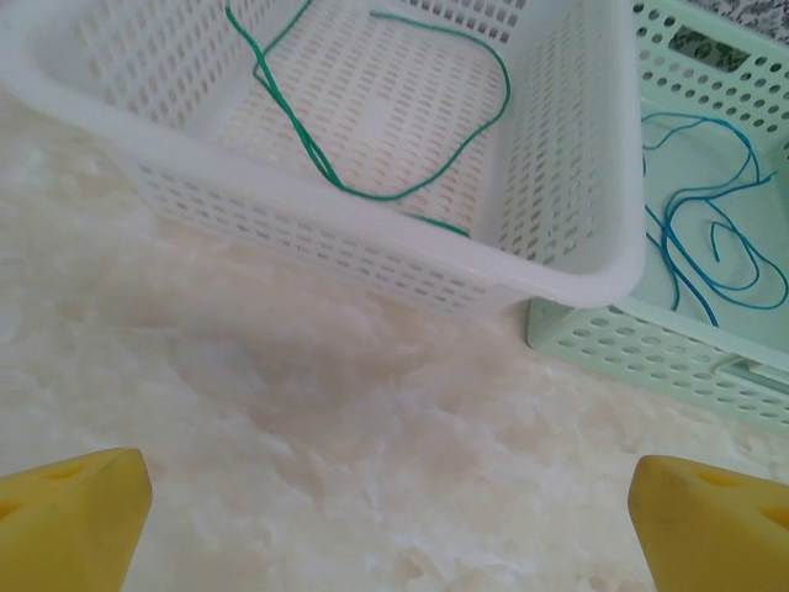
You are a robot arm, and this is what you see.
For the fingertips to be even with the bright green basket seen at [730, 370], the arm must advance 5.4 inches.
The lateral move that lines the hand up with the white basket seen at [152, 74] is 4.8 inches to the left.
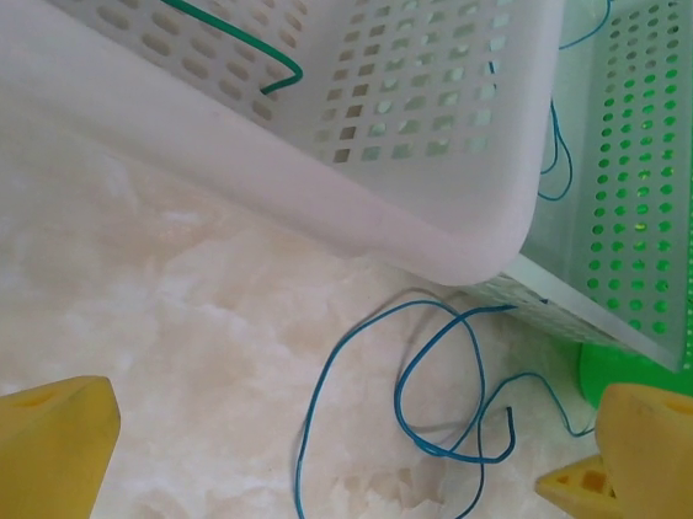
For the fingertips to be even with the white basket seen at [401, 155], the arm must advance 4.0 inches.
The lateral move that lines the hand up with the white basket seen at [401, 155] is 0.6 inches to the right.
